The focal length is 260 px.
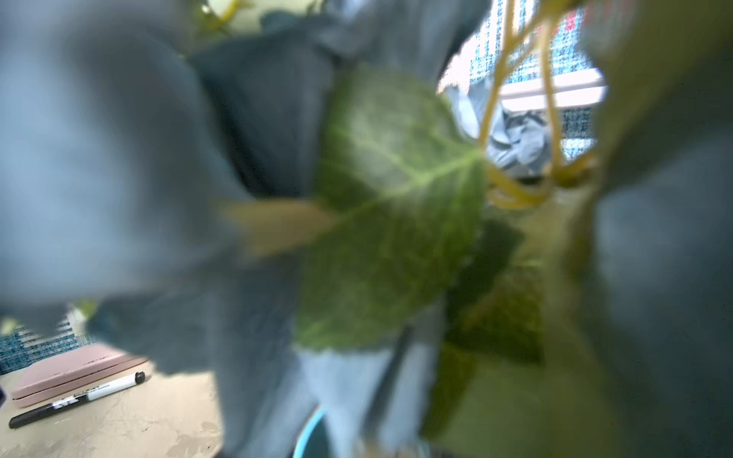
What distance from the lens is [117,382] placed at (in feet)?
1.323

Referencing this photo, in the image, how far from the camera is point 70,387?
1.277 feet

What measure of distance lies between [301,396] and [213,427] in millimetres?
406

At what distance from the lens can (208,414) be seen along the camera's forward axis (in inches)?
14.34

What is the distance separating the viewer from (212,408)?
1.215ft

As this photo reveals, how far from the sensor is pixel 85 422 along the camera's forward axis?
36.1 centimetres

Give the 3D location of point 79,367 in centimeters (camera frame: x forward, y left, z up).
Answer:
(40.5, 44.5, -20.8)

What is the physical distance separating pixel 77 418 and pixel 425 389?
566 millimetres

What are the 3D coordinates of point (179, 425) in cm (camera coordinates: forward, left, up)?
(35.1, 24.9, -25.4)

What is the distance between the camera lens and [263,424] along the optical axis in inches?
2.22

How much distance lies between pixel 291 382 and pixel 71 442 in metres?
0.514

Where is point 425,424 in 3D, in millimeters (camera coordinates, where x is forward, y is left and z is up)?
(61, -15, -44)

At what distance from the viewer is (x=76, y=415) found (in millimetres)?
371

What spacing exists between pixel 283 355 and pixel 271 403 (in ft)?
0.035

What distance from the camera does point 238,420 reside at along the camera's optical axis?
5.3 cm

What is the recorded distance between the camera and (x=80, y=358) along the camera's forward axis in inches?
16.47
